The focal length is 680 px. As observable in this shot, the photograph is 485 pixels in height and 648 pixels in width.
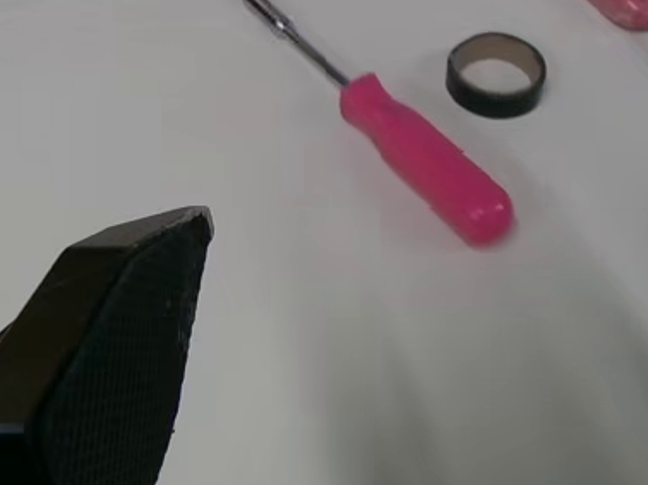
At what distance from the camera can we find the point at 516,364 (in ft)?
0.688

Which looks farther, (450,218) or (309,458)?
(450,218)

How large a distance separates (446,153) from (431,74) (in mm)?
61

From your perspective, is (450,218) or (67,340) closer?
(67,340)

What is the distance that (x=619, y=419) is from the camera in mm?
197

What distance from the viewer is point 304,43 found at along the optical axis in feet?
0.958

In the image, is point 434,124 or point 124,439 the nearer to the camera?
point 124,439

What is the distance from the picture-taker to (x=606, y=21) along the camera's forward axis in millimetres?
299

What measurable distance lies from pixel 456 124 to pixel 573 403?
11.8 centimetres

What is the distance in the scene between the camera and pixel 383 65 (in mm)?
288

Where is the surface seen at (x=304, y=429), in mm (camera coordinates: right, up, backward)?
(-5, -54, -202)

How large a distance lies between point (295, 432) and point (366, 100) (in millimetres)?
126

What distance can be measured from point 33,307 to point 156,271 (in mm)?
16

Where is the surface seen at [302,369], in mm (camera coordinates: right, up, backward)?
(-6, -38, -213)

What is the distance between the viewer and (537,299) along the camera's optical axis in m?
0.222

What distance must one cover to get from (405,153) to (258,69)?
0.085 meters

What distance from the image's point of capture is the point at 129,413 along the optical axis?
0.076 m

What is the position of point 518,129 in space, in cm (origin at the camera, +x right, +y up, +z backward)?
(7.9, 4.6, -26.5)

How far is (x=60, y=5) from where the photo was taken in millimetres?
322

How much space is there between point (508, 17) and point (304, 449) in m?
0.216

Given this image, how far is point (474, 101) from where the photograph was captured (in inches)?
10.51

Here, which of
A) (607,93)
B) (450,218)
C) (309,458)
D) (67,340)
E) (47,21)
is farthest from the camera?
(47,21)

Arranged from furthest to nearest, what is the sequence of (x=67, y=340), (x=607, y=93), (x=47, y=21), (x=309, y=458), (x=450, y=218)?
(x=47, y=21) → (x=607, y=93) → (x=450, y=218) → (x=309, y=458) → (x=67, y=340)
